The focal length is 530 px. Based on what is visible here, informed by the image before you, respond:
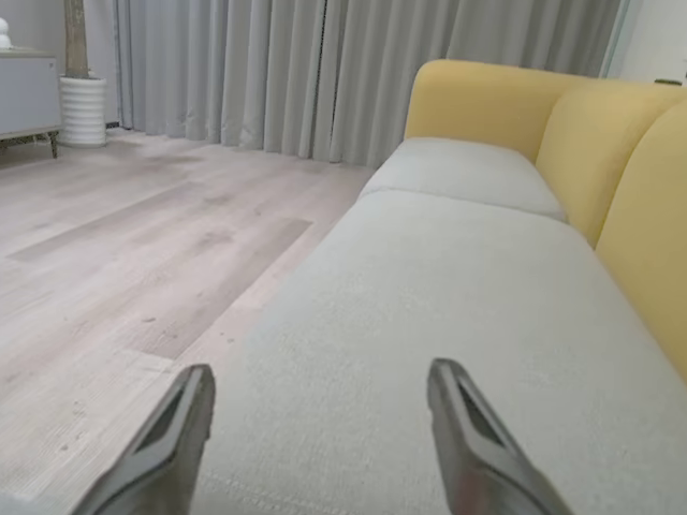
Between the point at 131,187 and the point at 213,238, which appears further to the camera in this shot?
the point at 131,187

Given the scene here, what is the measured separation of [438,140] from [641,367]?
1814 mm

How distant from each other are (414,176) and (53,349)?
41.14 inches

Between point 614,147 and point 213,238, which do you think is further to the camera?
point 213,238

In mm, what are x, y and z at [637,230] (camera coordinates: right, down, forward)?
(570, -50, 1076)

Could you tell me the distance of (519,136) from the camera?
8.081ft

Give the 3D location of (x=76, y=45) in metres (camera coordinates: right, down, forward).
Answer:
(-1.427, -1.126, 2.915)

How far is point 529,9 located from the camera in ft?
10.234

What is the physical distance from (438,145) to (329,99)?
148.7 centimetres

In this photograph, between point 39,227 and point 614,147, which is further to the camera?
point 39,227

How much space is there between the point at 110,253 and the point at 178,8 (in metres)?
2.374

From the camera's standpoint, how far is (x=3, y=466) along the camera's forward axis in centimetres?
78.2

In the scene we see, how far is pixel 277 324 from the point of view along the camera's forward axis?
0.623 m

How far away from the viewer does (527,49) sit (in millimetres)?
3186

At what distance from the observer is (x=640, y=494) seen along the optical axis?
423mm

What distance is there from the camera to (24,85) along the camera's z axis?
243.0cm

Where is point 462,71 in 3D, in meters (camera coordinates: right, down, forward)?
(0.517, -0.809, 2.507)

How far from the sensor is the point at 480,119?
2497 millimetres

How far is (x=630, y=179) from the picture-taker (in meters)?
1.213

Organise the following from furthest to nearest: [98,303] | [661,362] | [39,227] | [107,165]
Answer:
[107,165]
[39,227]
[98,303]
[661,362]

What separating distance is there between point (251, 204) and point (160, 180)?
537mm

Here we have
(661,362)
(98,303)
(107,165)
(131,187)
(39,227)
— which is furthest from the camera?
(107,165)

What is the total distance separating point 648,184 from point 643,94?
38.0 centimetres
